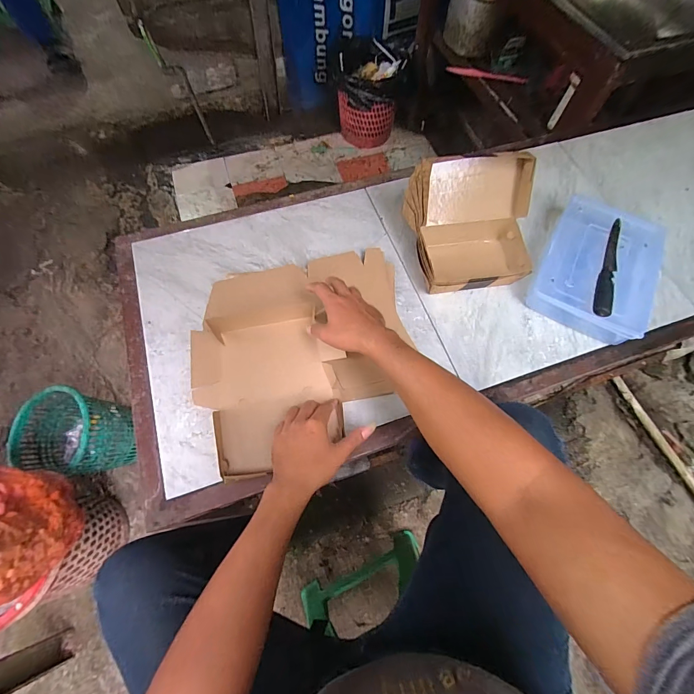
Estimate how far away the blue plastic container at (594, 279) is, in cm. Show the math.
Edge pixels: (627, 214), (577, 332)
True size ≈ 23.9 cm
Apparent size = √((627 - 577)² + (332 - 214)²) = 128 px
Focal length ≈ 350 px
Distance from the camera = focal length · true size / apparent size = 350 · 23.9 / 128 = 65.4 cm
